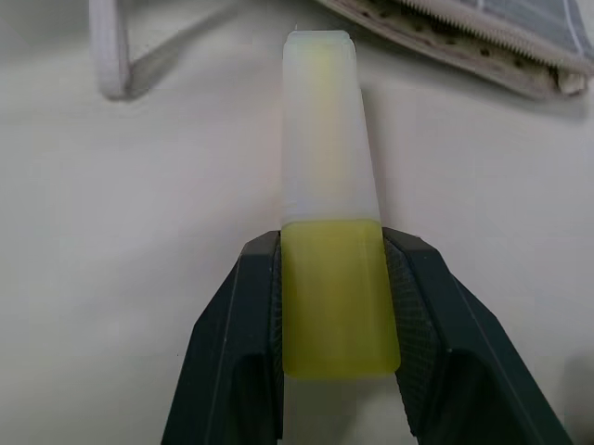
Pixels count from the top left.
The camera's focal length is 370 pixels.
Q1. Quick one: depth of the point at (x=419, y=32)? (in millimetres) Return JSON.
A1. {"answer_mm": 134}

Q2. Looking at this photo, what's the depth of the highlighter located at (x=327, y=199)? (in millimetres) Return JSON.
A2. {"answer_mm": 93}

